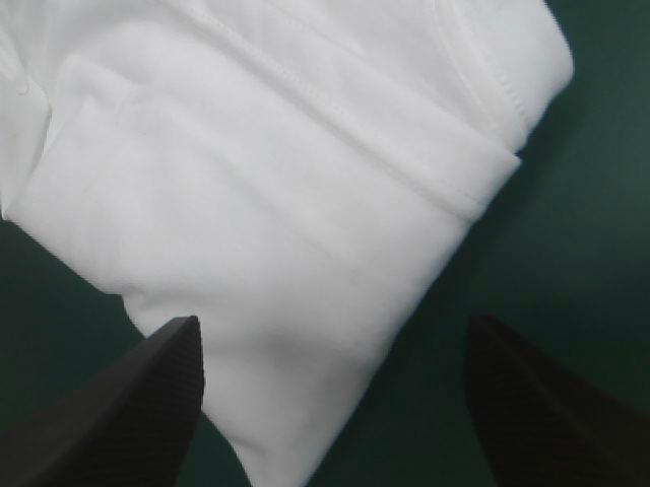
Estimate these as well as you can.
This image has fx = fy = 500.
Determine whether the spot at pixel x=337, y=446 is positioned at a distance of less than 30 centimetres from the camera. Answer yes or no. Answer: Yes
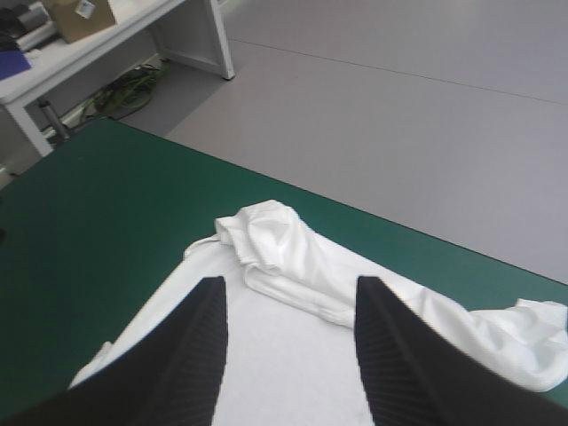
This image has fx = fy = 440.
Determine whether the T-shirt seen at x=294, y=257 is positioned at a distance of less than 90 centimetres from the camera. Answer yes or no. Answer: Yes
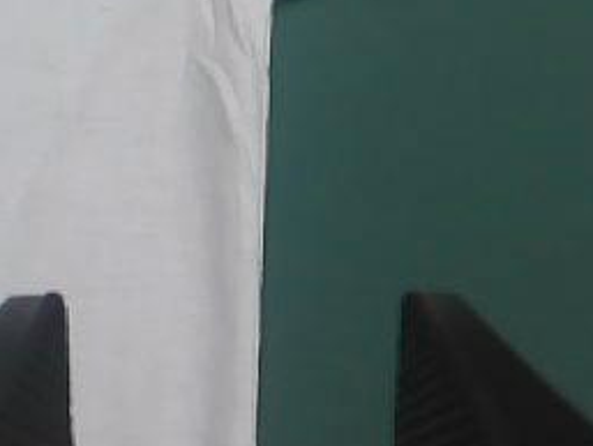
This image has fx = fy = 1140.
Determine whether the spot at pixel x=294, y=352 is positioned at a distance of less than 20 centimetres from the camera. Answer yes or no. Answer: No
